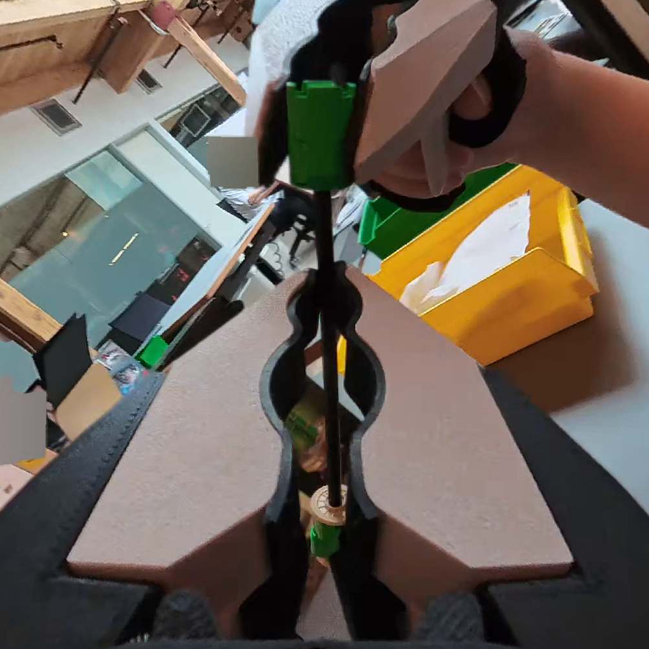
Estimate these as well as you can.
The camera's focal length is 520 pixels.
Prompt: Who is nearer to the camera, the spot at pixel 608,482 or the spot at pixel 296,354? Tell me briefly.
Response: The spot at pixel 608,482.

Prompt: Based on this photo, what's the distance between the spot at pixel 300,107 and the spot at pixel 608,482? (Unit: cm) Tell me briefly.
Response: Approximately 9.2 cm.

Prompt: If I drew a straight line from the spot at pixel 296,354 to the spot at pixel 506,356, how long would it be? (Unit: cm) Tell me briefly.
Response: ~50.6 cm

